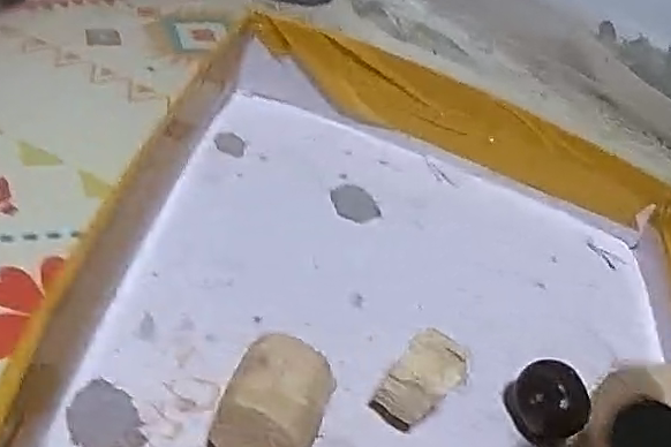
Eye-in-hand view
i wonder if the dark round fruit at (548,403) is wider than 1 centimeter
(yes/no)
yes
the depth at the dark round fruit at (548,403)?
about 22.3 centimeters
